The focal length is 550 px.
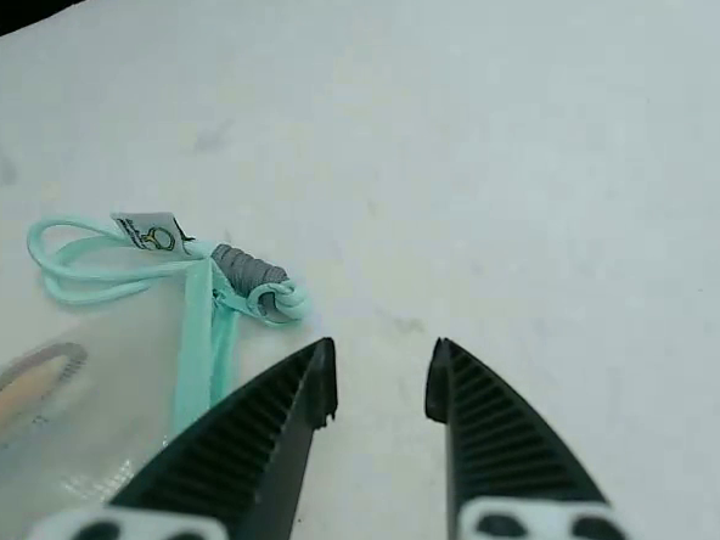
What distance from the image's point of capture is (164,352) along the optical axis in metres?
0.229

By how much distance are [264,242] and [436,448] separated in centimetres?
12.2

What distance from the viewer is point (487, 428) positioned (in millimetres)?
103

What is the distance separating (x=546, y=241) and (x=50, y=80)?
1.002 ft

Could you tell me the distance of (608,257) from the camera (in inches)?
8.86

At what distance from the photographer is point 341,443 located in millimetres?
214

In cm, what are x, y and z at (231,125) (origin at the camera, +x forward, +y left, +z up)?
(29.5, 6.8, 7.7)

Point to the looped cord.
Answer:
[84,263]

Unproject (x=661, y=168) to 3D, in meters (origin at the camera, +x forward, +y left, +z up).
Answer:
(0.237, -0.130, 0.044)

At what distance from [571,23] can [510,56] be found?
0.036m

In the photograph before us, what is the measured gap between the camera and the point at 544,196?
9.52 inches

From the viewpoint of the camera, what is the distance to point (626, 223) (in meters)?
0.229

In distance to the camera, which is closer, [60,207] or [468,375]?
[468,375]

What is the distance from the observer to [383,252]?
9.67 inches

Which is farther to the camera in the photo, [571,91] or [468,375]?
[571,91]

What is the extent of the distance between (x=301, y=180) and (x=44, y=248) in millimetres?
137

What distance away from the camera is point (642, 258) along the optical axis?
22.2cm
